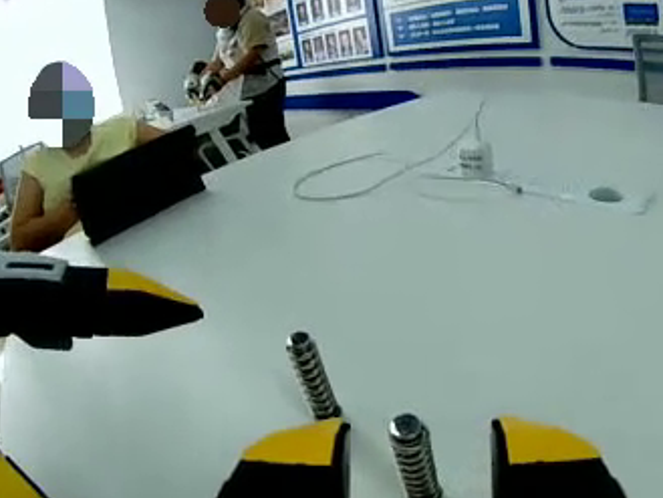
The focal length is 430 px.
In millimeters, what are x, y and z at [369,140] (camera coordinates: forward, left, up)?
(784, -69, 206)

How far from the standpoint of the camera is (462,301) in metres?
0.29

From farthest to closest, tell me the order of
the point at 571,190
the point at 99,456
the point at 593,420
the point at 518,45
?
the point at 518,45, the point at 571,190, the point at 99,456, the point at 593,420

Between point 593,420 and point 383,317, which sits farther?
point 383,317

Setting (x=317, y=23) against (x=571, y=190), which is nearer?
(x=571, y=190)

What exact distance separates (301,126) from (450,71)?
2.12m

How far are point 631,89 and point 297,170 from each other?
6.207ft

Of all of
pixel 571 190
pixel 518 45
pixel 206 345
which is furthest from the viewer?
pixel 518 45

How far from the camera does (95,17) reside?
350.5cm

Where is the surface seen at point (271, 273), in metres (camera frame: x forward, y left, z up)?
(0.398, 0.057, -0.023)

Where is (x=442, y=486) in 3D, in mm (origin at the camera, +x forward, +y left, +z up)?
(170, -46, -112)

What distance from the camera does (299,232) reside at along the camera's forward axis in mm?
469

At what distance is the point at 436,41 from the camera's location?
2.47 metres

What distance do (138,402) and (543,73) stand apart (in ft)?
7.89

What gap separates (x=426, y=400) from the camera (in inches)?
8.72

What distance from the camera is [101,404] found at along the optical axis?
27.4 centimetres

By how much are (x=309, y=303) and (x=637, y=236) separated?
0.29 m

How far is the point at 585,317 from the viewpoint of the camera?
0.24 m

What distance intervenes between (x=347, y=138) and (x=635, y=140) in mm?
540

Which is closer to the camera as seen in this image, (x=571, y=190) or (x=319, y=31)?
(x=571, y=190)

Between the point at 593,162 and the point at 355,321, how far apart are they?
1.305 ft

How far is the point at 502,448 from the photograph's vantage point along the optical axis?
0.09m

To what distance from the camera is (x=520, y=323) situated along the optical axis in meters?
0.25
